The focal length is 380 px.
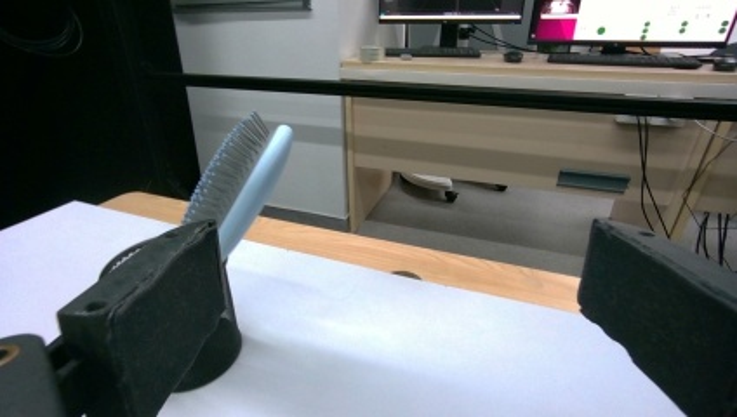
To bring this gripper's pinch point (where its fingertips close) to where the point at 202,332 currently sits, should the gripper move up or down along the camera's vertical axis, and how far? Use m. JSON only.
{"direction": "down", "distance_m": 0.021}

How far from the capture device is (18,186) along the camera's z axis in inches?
48.69

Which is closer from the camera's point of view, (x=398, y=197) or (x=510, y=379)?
(x=510, y=379)

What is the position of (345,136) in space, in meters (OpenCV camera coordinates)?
(-0.089, -0.287, 1.516)

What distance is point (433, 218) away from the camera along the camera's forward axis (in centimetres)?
185.6

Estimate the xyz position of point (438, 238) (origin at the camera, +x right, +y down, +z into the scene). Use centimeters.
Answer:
(31.9, 13.8, 168.6)

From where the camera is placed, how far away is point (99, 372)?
0.189ft

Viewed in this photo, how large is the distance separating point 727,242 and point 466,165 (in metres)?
0.94

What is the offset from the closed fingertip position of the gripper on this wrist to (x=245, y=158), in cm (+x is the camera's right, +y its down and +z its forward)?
(-8.4, -3.7, 12.2)

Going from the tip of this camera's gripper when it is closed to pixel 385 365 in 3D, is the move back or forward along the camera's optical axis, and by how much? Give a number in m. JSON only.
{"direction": "forward", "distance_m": 0.208}

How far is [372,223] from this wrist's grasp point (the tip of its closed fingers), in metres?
1.70

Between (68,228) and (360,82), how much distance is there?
805mm

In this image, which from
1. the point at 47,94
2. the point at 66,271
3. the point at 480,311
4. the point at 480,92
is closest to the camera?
the point at 480,311

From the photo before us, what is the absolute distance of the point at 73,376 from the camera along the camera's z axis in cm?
5.5

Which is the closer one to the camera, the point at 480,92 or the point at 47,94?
the point at 480,92

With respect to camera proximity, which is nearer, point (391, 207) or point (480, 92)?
point (480, 92)

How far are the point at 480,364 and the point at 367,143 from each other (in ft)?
4.17

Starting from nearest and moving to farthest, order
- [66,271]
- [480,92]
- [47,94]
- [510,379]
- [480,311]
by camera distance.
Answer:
[510,379] → [480,311] → [66,271] → [480,92] → [47,94]

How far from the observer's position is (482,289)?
44.2 cm

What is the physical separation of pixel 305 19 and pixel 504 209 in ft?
4.22

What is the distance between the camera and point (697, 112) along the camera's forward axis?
84.6cm

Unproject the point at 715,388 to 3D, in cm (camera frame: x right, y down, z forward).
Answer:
(5.6, 2.9, 6.0)

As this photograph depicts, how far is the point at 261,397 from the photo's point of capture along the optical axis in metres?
0.29

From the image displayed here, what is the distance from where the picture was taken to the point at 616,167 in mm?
1234

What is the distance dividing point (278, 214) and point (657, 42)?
5.312 ft

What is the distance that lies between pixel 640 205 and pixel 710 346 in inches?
57.78

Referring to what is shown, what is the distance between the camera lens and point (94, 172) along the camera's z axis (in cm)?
142.9
